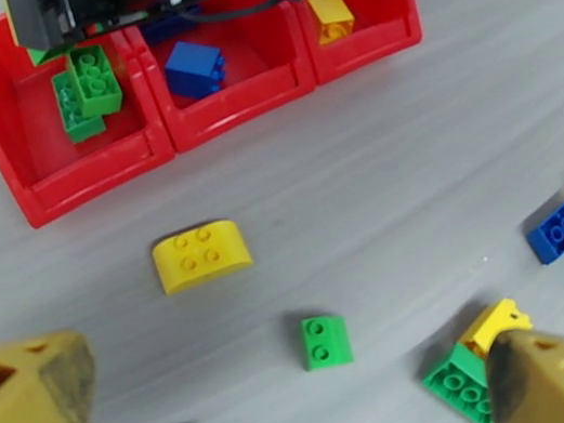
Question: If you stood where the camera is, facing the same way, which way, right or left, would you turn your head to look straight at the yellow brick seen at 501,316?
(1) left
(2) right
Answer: (2) right

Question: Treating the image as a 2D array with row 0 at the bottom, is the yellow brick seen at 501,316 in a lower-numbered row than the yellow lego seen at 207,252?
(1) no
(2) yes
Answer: (2) yes

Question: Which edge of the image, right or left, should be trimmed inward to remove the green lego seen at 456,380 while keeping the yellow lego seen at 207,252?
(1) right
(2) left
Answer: (1) right

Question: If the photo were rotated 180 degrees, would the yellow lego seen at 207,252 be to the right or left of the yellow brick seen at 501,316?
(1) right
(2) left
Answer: (1) right

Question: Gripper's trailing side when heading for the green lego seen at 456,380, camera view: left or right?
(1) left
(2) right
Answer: (1) left

